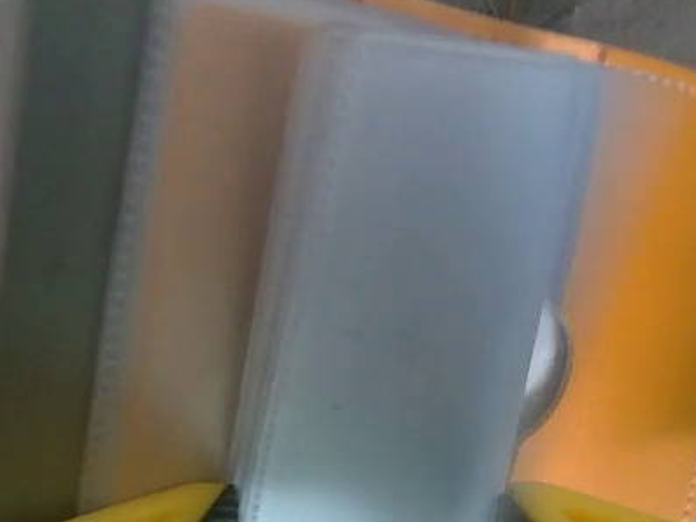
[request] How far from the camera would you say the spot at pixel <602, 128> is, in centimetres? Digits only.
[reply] 11.1
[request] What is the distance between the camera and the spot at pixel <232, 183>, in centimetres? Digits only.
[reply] 7.8
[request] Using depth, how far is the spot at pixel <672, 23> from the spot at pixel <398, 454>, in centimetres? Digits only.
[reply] 10.8
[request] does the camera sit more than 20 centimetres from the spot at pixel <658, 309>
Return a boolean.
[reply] False
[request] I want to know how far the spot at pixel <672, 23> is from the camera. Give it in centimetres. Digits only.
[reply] 14.1
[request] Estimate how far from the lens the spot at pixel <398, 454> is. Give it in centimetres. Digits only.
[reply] 9.1
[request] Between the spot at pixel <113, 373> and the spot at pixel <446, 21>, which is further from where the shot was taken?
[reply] spot at pixel <446, 21>
